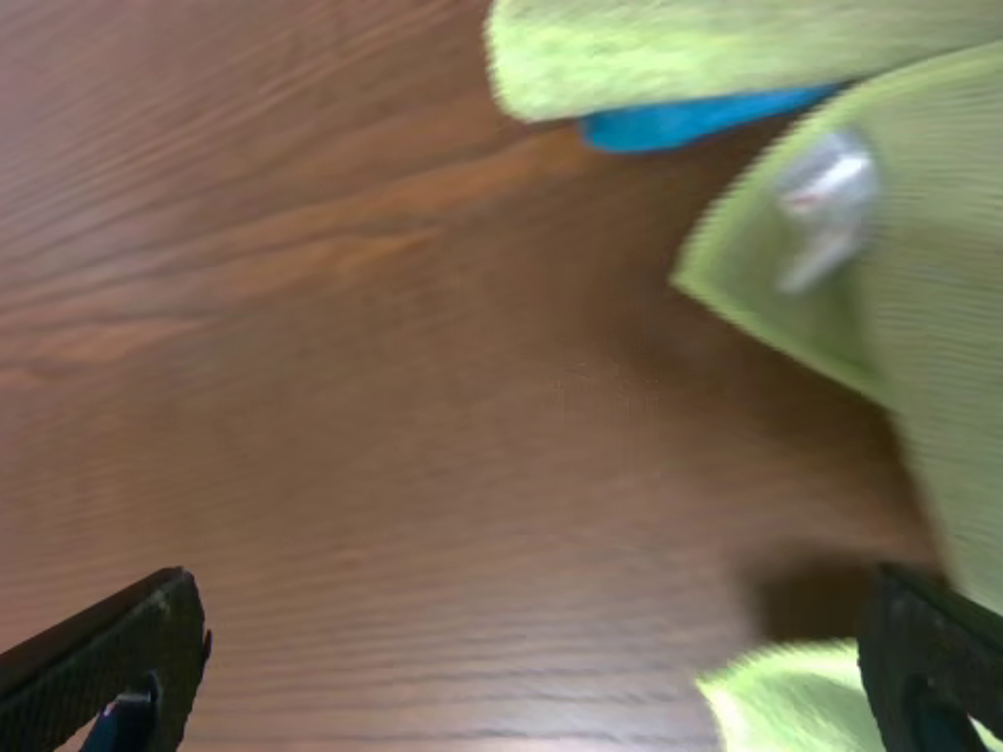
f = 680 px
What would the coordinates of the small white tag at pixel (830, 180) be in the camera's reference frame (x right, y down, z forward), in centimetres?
(6.9, -4.3, 14.9)

